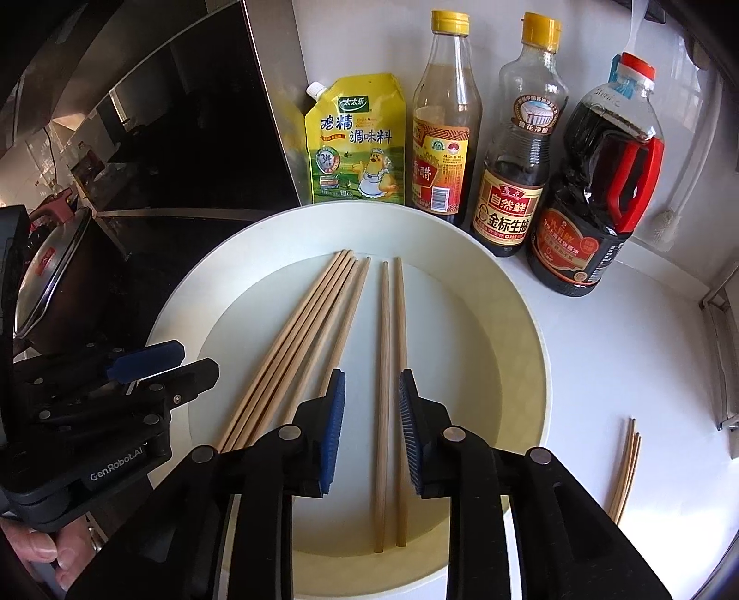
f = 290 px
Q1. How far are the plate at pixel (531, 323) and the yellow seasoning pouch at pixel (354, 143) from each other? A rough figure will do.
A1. ~0.27 meters

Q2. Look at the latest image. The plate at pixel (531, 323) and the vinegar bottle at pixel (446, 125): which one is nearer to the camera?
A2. the plate

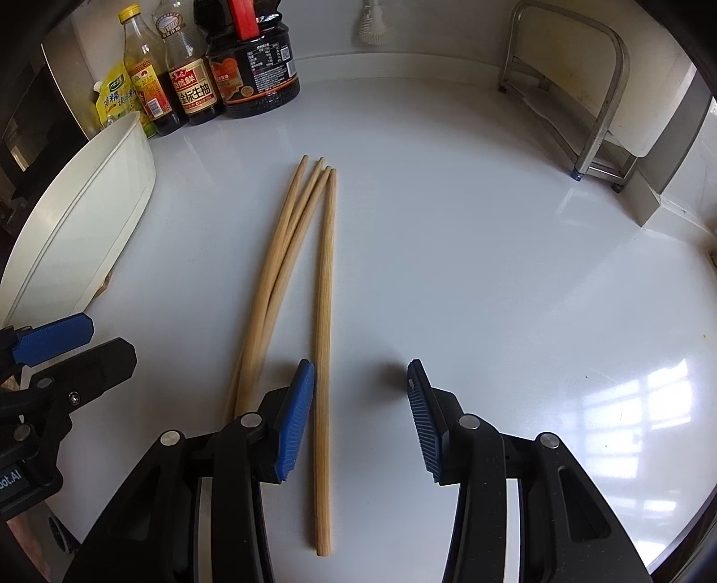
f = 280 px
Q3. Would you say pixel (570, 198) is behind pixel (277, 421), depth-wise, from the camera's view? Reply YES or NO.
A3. YES

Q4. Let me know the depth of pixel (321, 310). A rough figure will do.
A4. ~0.14 meters

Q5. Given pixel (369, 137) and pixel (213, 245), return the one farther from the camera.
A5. pixel (369, 137)

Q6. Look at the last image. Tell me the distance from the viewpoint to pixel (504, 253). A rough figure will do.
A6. ~0.15 meters

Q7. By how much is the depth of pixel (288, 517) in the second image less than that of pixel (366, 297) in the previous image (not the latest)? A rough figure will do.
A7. 0.15 meters

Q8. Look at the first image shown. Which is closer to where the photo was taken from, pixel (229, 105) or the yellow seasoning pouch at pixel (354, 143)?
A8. pixel (229, 105)

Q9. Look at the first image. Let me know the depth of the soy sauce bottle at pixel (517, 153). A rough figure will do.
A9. ~0.19 meters

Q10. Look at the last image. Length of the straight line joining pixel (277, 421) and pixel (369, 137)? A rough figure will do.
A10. ~0.23 meters

